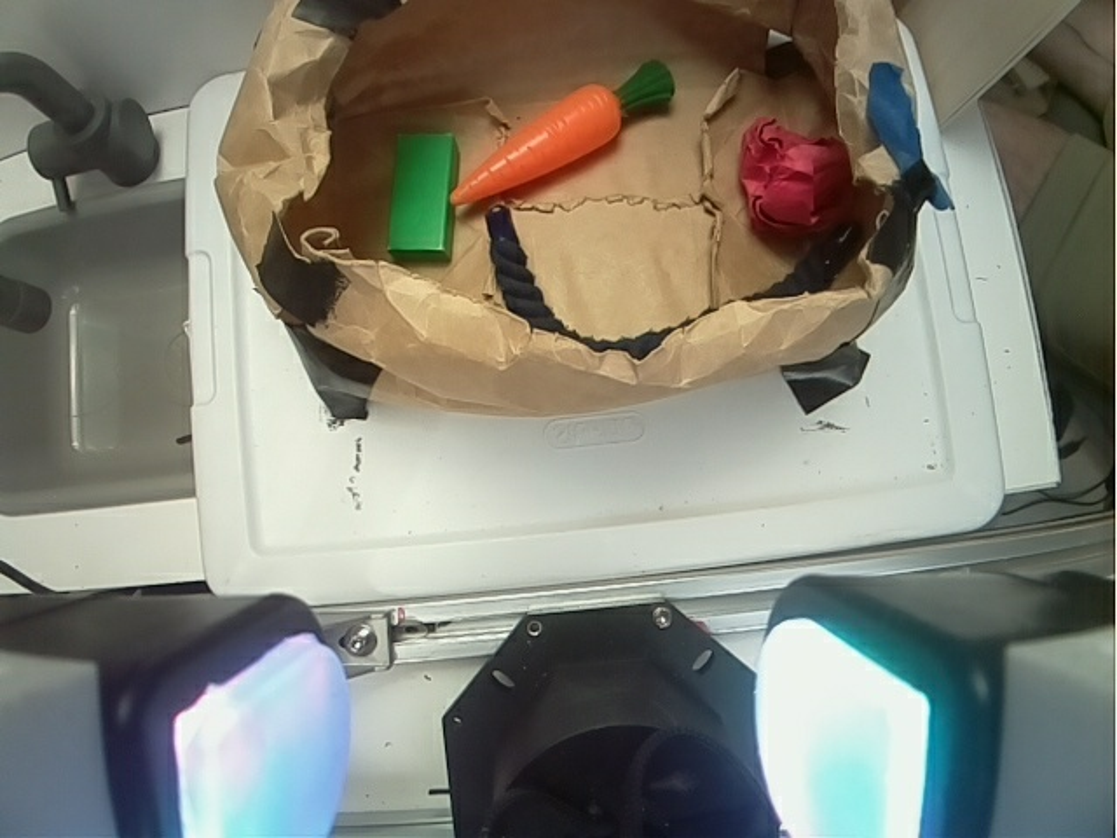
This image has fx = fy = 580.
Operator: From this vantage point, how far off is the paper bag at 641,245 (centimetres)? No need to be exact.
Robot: The camera is 29 cm from the paper bag at 641,245.
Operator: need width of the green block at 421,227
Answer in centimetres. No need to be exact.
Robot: Roughly 3 cm.
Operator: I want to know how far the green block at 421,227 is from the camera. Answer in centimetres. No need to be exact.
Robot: It's roughly 28 cm from the lens.
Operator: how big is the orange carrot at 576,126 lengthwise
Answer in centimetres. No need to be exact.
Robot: It measures roughly 13 cm.
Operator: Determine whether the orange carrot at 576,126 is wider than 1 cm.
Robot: Yes.
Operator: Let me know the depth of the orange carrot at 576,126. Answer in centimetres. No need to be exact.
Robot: I'd say 27 cm.
